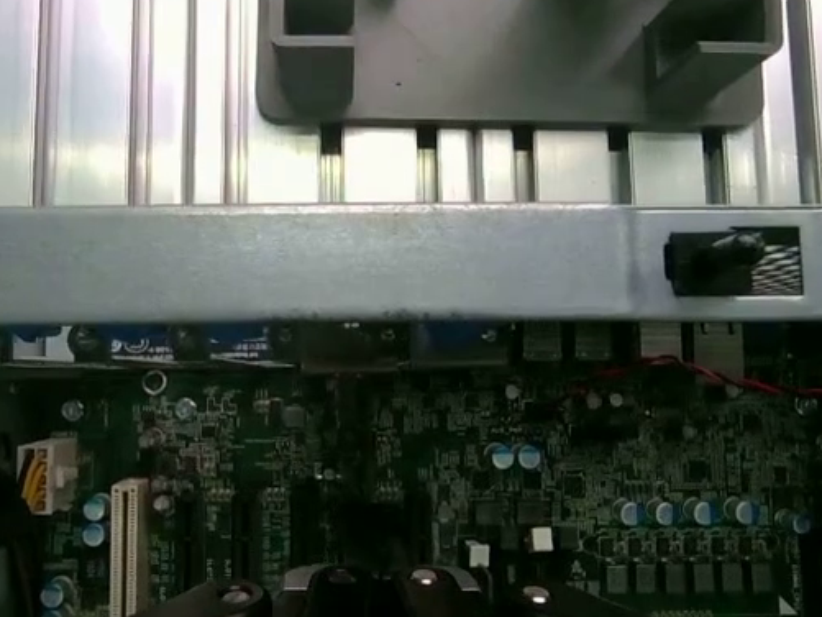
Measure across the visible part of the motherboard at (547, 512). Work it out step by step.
Real size ≈ 26.6 cm
Edges: (71, 500), (811, 519)
Size in the image = sqrt((811 - 71)^2 + (519 - 500)^2) = 740 px
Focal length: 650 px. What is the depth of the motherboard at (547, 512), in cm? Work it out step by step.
Depth = focal length * real size / size in the image = 650 * 26.6 / 740 = 23.4 cm
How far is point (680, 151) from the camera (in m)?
0.27
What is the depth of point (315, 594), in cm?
10.3
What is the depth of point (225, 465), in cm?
23.5
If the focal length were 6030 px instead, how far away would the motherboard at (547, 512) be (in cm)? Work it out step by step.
Depth = focal length * real size / size in the image = 6030 * 26.6 / 740 = 216.8 cm
